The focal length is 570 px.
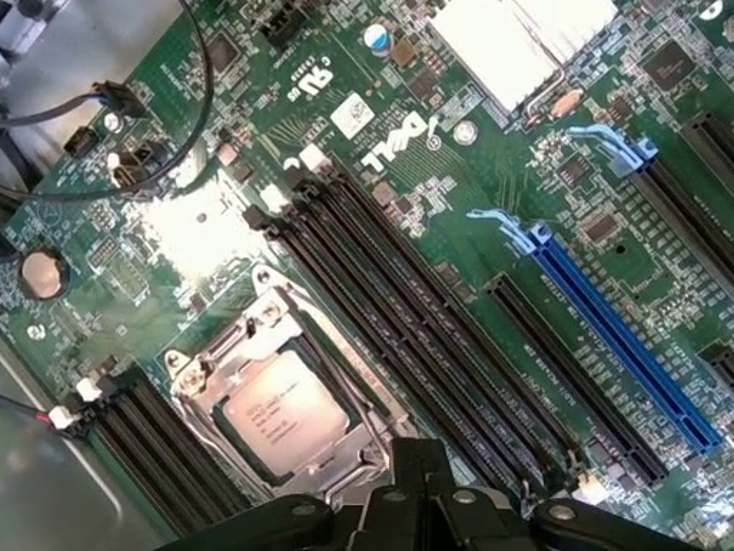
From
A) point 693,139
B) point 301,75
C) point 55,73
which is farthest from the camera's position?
point 55,73

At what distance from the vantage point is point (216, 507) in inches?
9.37

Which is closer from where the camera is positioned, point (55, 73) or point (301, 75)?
point (301, 75)

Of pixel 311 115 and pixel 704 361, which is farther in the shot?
pixel 311 115

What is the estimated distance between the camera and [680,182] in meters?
0.177

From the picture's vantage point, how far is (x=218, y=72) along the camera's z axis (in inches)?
8.60

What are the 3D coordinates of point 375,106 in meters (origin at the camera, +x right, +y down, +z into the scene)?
(0.003, -0.061, 0.206)

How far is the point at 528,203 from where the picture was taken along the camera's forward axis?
0.197 metres

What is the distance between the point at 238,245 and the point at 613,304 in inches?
5.57

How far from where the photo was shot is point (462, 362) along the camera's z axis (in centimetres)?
20.4

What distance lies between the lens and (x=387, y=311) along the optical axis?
209mm

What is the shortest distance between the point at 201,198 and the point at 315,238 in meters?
0.052

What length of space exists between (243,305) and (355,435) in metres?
0.068

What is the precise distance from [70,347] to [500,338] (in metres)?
0.187

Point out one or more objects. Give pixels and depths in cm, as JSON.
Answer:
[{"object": "motherboard", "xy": [488, 213], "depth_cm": 18.5}, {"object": "silver heatsink", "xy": [522, 20], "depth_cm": 18.3}]

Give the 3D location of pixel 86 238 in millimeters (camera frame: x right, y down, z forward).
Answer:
(-120, -16, 241)

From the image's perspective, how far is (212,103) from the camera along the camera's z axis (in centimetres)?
22.0

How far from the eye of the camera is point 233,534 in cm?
9.2
